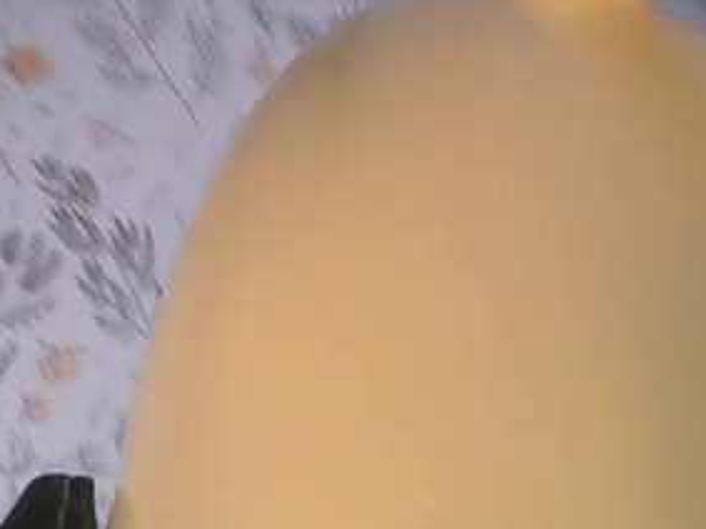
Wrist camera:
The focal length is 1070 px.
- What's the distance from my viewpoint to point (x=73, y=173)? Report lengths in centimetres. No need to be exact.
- about 43 centimetres
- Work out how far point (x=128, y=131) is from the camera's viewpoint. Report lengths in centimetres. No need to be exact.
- about 44 centimetres
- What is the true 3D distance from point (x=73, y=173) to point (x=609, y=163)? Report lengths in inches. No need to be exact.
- about 15 inches
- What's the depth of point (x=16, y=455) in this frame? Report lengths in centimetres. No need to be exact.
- about 39 centimetres
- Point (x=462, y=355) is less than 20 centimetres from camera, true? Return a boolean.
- true
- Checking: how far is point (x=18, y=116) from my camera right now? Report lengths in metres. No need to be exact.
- about 0.43 metres
